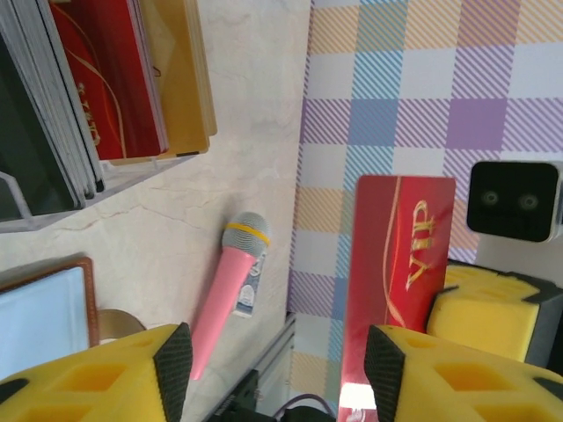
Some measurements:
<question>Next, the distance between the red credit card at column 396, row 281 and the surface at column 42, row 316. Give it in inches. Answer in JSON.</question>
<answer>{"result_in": 7.4}</answer>
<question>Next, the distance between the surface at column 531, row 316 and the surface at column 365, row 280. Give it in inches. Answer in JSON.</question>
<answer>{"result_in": 2.6}</answer>
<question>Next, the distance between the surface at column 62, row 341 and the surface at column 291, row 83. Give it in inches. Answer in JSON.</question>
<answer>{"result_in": 18.7}</answer>
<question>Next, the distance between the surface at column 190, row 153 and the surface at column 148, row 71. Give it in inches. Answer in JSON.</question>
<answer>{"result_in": 1.9}</answer>
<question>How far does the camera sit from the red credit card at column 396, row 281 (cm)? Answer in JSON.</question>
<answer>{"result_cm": 10.7}</answer>
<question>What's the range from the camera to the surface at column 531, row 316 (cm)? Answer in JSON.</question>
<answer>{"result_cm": 12.1}</answer>
